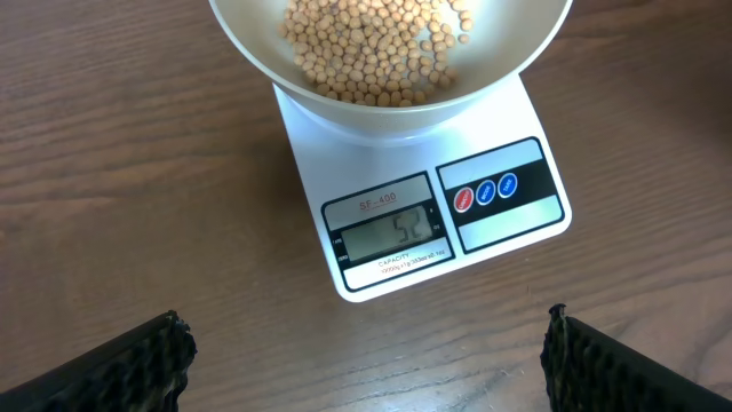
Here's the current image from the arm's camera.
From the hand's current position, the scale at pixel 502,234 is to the right.
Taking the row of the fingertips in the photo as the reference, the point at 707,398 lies below it.
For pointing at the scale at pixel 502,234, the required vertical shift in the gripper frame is down.
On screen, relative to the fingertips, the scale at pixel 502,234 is higher.
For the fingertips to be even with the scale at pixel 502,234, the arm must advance 0.12m.
